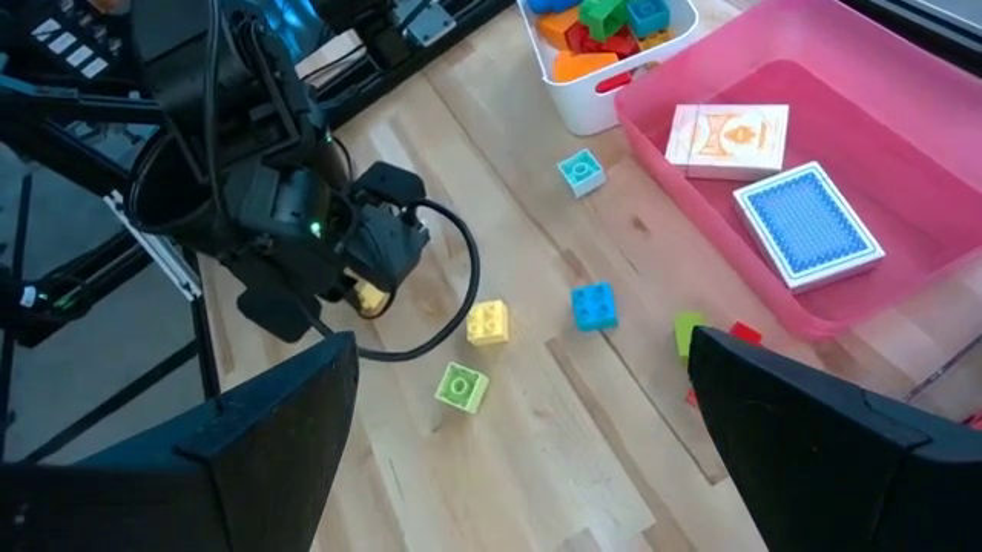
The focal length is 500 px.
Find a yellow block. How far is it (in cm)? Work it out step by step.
Location: (488, 313)
Edge pixels: (486, 302), (488, 344)
Span in pixels = √((488 - 486)² + (344 - 302)²) = 42 px
Actual span ≈ 3.6 cm
Depth = focal length · actual span / span in pixels = 500 · 3.6 / 42 = 42.9 cm
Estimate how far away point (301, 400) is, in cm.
7.9
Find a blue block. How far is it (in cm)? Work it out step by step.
Location: (594, 307)
Edge pixels: (591, 286), (598, 328)
Span in pixels = √((598 - 591)² + (328 - 286)²) = 43 px
Actual span ≈ 3.5 cm
Depth = focal length · actual span / span in pixels = 500 · 3.5 / 43 = 40.7 cm
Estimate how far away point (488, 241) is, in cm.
49.2
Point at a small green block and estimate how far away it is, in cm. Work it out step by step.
Location: (462, 388)
Edge pixels: (443, 380), (483, 396)
Span in pixels = √((483 - 443)² + (396 - 380)²) = 43 px
Actual span ≈ 3.7 cm
Depth = focal length · actual span / span in pixels = 500 · 3.7 / 43 = 43.0 cm
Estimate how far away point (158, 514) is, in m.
0.050
